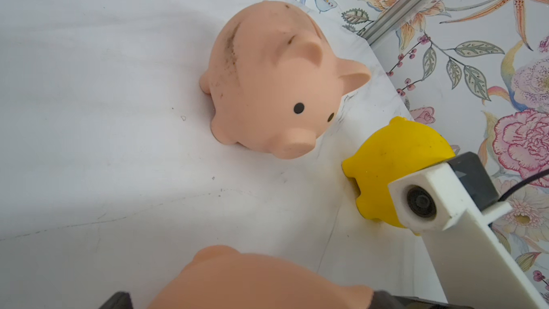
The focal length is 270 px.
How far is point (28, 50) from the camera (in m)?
0.166
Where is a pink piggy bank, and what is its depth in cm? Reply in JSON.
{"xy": [275, 79], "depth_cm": 17.4}
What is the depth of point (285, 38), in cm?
16.6
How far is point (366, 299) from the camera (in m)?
0.105
